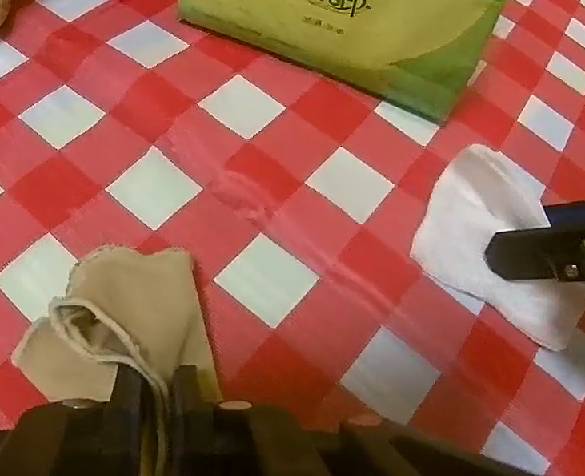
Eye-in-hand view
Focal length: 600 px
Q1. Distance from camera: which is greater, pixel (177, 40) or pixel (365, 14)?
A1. Pixel (177, 40).

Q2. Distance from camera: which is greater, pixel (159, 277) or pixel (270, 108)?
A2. Pixel (270, 108).

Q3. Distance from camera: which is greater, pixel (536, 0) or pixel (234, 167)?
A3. Pixel (536, 0).

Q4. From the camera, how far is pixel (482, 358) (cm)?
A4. 20.8 cm.

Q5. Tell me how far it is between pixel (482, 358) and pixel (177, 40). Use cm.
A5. 18.7 cm.

